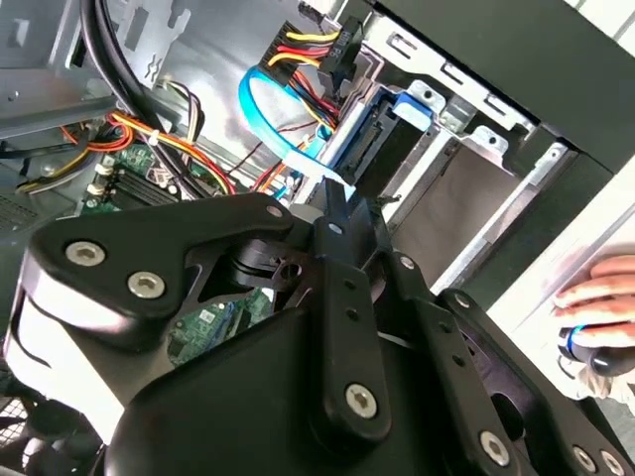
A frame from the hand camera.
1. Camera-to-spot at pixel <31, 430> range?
Along the camera's viewing axis, the spot at pixel <31, 430> is 30.3 cm out.
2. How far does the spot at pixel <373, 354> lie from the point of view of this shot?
Looking through the camera, the spot at pixel <373, 354> is about 7.5 cm away.
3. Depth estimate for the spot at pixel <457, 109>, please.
The photo places the spot at pixel <457, 109> at a depth of 17.0 cm.
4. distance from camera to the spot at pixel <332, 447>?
The camera is separated from the spot at pixel <332, 447> by 6.1 cm.
